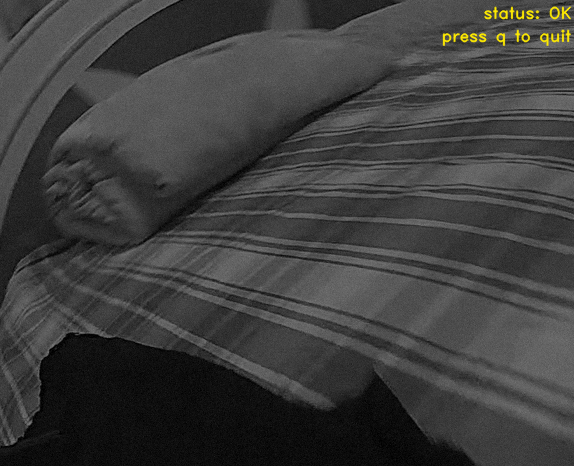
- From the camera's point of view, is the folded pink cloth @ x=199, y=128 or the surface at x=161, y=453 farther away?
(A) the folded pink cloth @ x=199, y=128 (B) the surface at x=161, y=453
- A
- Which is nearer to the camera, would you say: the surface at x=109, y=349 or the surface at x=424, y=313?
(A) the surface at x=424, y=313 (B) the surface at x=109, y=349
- A
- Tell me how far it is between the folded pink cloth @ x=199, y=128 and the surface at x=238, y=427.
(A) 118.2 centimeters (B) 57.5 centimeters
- B
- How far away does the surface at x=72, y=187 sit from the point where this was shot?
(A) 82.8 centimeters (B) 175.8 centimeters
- A
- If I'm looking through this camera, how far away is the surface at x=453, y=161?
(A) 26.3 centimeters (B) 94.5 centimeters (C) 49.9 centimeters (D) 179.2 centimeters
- C
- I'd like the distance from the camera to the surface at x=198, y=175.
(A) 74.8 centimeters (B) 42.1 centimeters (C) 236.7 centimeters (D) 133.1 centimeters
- A
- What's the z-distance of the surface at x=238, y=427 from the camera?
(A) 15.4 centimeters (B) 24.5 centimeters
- B
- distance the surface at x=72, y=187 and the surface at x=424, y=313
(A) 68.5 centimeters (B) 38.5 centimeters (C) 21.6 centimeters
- A
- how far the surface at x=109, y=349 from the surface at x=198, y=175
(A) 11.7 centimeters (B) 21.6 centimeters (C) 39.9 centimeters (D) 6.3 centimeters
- C
